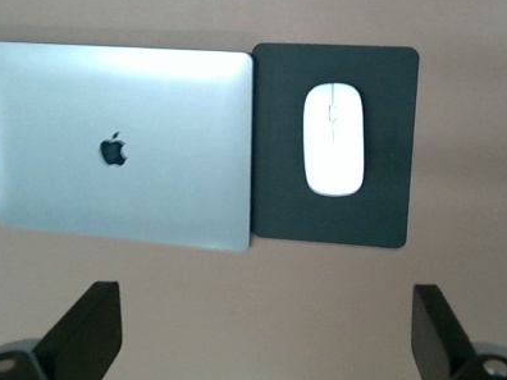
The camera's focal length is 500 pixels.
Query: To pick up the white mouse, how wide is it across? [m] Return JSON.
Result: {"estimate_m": 0.057}
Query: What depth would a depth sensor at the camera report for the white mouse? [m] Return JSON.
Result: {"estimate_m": 0.481}
